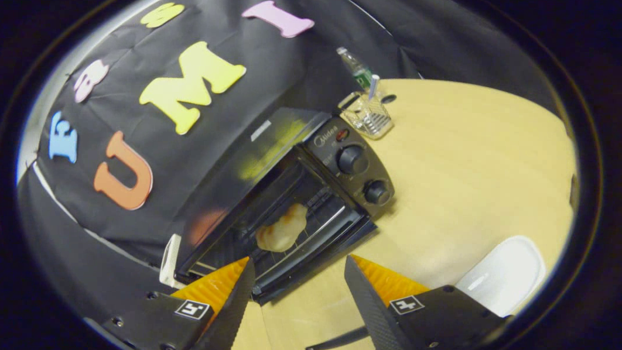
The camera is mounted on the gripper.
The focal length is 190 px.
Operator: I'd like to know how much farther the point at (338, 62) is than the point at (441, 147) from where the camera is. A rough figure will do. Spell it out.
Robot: three hundred forty-one millimetres
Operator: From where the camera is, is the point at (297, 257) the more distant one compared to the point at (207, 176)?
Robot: no
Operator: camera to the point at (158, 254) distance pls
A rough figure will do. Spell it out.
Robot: five hundred fifty-one millimetres
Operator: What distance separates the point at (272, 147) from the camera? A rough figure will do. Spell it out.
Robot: two hundred eighteen millimetres
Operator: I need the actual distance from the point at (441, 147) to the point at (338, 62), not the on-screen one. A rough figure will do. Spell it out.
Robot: five hundred eighty-one millimetres
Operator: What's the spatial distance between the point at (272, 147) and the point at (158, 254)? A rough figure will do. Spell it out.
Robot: eight hundred forty-one millimetres
